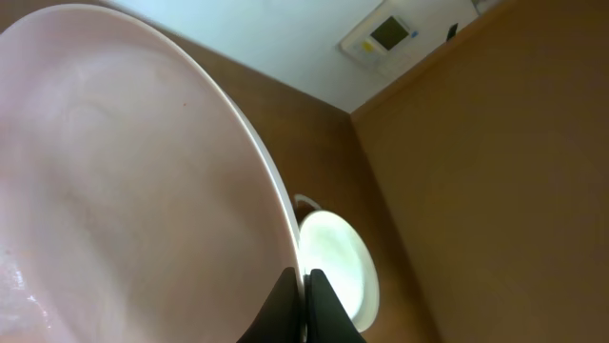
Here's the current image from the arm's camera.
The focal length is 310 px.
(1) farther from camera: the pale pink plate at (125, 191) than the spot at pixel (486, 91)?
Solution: Nope.
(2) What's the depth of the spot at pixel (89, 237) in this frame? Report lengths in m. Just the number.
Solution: 0.14
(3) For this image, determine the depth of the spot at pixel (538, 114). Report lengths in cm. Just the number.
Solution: 60
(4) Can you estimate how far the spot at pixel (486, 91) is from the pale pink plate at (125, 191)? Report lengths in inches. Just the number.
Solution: 29
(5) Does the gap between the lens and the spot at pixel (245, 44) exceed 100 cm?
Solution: Nope.
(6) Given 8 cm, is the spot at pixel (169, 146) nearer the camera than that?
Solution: Nope.
